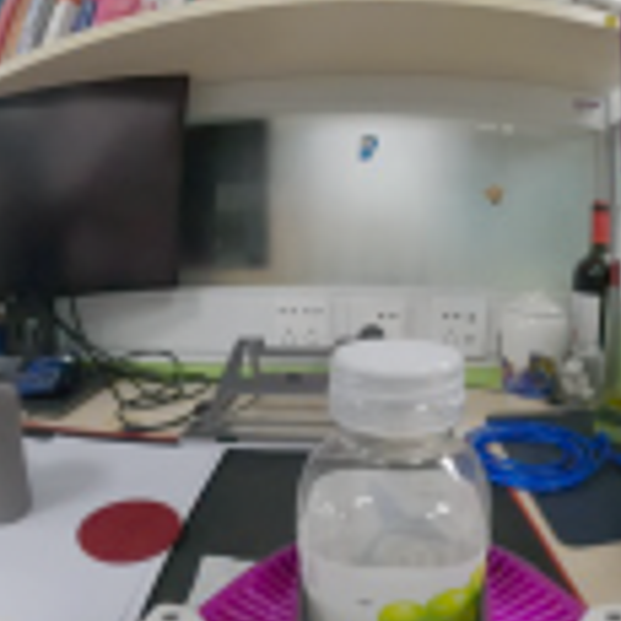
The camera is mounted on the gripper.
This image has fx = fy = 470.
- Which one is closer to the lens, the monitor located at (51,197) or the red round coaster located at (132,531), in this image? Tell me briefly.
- The red round coaster is closest.
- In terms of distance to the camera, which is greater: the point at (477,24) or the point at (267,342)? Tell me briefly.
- The point at (267,342), by depth.
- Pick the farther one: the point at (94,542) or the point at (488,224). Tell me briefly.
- Probably the point at (488,224).
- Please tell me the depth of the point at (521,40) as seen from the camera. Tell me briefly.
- About 18.1 in.
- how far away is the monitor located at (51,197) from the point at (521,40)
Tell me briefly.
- Around 26.1 in, point to point.
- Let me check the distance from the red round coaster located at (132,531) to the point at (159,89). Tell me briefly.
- Close to 22.8 in.
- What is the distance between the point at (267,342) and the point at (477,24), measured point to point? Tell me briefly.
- 20.5 in
